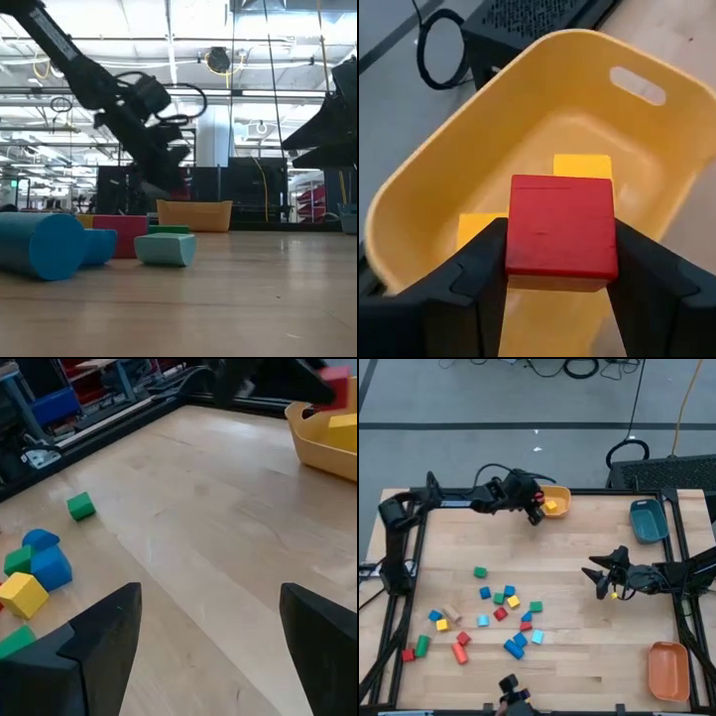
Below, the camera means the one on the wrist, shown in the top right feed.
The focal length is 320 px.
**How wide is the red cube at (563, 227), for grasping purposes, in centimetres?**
3.1 cm

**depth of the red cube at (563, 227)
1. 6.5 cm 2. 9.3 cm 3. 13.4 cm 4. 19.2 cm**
2

